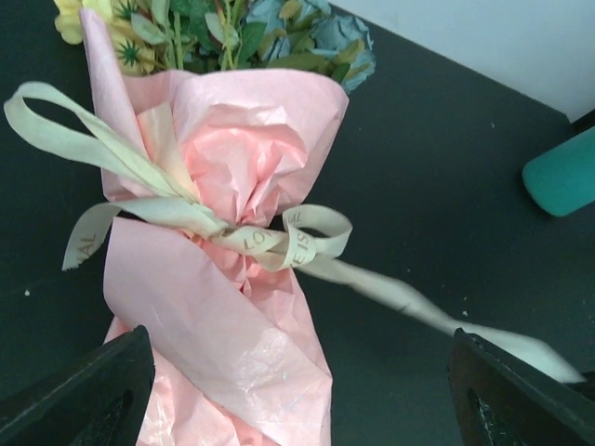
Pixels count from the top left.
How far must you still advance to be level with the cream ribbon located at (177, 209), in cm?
Something like 13.3 centimetres.
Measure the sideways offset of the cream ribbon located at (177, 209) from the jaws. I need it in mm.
It's 77 millimetres left.
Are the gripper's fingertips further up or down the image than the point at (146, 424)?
In the image, the gripper's fingertips appear further up.
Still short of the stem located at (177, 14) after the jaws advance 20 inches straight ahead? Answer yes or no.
No.
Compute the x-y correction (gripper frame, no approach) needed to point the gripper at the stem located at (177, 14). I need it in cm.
Shift 10.2 centimetres left and 10.0 centimetres up.
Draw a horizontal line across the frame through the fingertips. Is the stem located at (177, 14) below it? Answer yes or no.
No.
